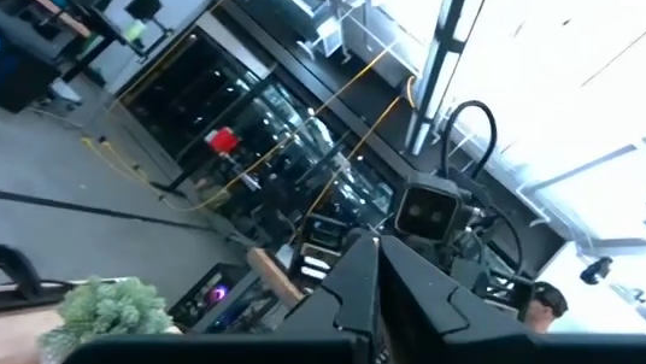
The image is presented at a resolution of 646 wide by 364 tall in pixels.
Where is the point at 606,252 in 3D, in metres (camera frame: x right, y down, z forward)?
(2.697, 0.669, 3.516)

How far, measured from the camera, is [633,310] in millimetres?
3337

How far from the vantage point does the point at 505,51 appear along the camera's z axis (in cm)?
286.4

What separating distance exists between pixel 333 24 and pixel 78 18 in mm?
2555

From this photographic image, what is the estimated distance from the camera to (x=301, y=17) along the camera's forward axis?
480.1cm

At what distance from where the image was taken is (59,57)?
141.77 inches

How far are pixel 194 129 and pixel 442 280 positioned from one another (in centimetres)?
515.3

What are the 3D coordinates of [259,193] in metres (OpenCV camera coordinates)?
(-0.729, 0.135, 4.600)

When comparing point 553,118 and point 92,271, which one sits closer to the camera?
point 92,271

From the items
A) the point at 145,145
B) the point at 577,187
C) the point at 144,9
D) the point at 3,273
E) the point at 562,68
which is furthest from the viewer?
the point at 145,145

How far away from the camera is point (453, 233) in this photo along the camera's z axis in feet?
1.002

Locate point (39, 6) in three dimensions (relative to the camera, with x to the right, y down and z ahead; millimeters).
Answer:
(-2349, -1455, 3366)

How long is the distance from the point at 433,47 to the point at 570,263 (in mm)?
2884

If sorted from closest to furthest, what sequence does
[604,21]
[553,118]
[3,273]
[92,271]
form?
[3,273], [604,21], [92,271], [553,118]

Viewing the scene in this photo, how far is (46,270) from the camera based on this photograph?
6.843 ft

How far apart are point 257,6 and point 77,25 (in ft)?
7.327

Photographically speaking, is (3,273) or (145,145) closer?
(3,273)

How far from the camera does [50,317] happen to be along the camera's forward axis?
57.2cm

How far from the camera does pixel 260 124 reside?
188.74 inches

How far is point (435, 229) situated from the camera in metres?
0.306

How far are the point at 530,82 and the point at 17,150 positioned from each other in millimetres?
3815

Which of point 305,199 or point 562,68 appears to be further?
point 305,199

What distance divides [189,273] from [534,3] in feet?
10.818
